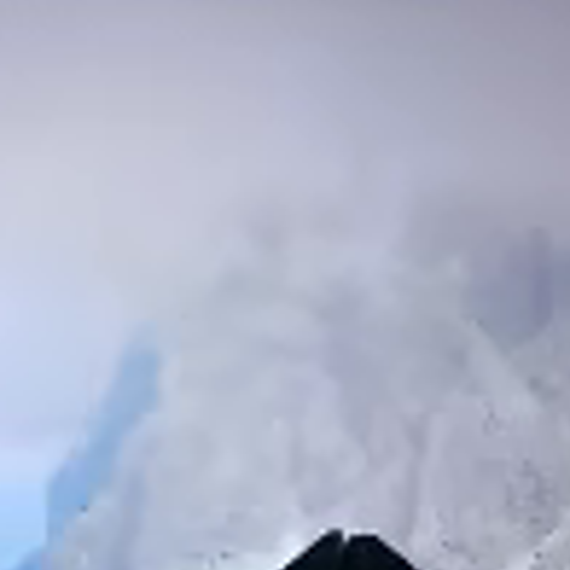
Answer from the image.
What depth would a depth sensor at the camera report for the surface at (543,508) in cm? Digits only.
55.6
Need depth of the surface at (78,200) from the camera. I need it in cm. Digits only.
58.0
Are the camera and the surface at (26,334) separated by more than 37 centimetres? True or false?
true
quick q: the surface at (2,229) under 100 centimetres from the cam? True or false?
true
